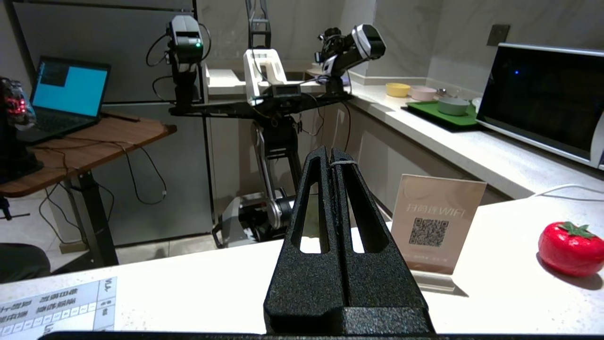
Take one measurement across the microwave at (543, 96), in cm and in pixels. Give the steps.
Physical span: about 27.7 cm
Edge pixels: (539, 148), (548, 46)
Apparent span = sqrt((548 - 539)^2 + (148 - 46)^2) = 102 px
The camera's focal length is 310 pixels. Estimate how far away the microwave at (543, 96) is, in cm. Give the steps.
Depth = focal length * physical span / apparent span = 310 * 27.7 / 102 = 84.2 cm
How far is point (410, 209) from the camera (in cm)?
40.2
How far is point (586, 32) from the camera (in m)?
1.04
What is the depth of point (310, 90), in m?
1.43
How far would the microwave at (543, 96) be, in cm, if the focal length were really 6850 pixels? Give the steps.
Depth = focal length * physical span / apparent span = 6850 * 27.7 / 102 = 1860.2 cm
